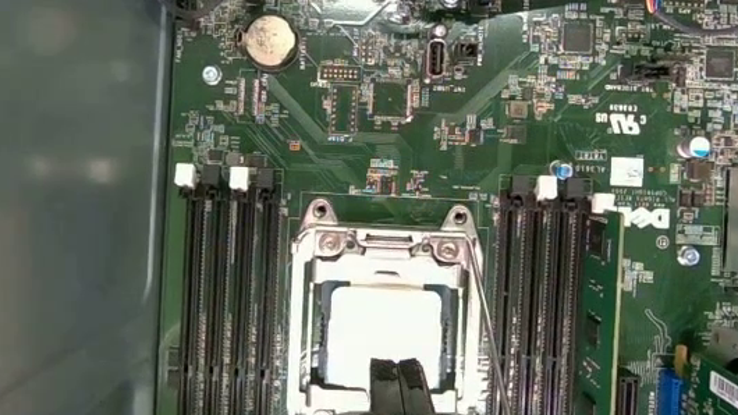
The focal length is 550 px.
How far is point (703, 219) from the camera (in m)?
0.220
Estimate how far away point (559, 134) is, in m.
0.221
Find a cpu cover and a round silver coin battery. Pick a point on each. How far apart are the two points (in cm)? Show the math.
Cpu cover: at (386, 252), depth ≈ 21.5 cm
Round silver coin battery: at (268, 39), depth ≈ 21.7 cm
Gap across the image ≈ 9.6 cm
Depth gap = 21.7 − 21.5 = 0.2 cm
Straight-line distance = √(gap across the image² + depth gap²) = √(9.6² + 0.2²) = 9.6 cm
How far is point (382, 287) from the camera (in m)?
0.214
